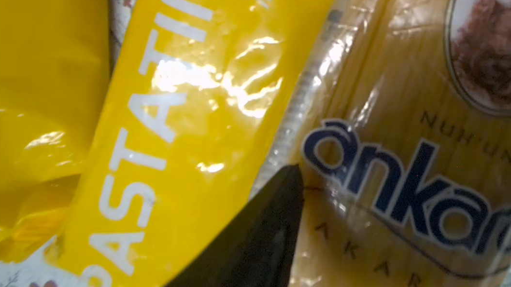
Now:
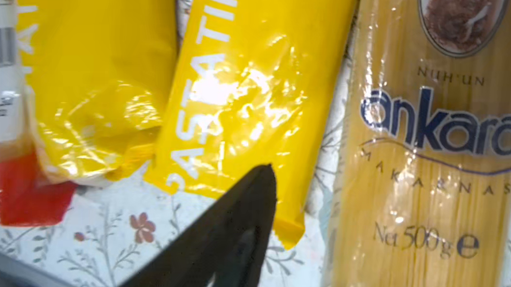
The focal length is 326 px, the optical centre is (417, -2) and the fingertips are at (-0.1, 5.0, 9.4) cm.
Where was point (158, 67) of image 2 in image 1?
[75, 87]
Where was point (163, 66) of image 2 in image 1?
[84, 87]
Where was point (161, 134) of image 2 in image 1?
[77, 199]
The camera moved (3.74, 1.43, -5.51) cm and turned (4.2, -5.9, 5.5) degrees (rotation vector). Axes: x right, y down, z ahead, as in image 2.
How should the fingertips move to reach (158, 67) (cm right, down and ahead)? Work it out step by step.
Match in image 1: (75, 87)
Lens distortion: small
Without the rotation = (75, 87) rotated by (-4.2, 5.9, -5.5) degrees = (142, 132)
Shift in y = 132 - 67 = 65 px
Pixels from centre = 132 - (-2) = 134 px
Depth = (focal length * move down - pixels from centre * move ahead) / shift = (326 * 1.43 - 134 * (-5.51)) / 65 = (466.18 - (-738.34)) / 65 = 1204.52 / 65 = 18.5 cm
Right of the camera ~ -14.7 cm
Down from the camera ~ 3.7 cm
From the fingertips = (right, down, depth) - fingertips = (-14.7, 3.7, 18.5) - (-0.1, 5.0, 9.4) = (-14.6, -1.3, 9.1) cm
Between the fingers? no
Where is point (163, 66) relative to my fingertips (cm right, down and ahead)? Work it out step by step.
Match in image 1: (84, 87)
Lens distortion: small
Without the rotation = (84, 87) rotated by (-4.2, 5.9, -5.5) degrees = (149, 132)
Shift in y = 132 - 66 = 66 px
Pixels from centre = 132 - (-2) = 134 px
Depth = (focal length * move down - pixels from centre * move ahead) / shift = (326 * 1.43 - 134 * (-5.51)) / 66 = (466.18 - (-738.34)) / 66 = 1204.52 / 66 = 18.3 cm
Right of the camera ~ -14.3 cm
Down from the camera ~ 3.6 cm
From the fingertips = (right, down, depth) - fingertips = (-14.3, 3.6, 18.3) - (-0.1, 5.0, 9.4) = (-14.2, -1.4, 8.9) cm
Between the fingers? no
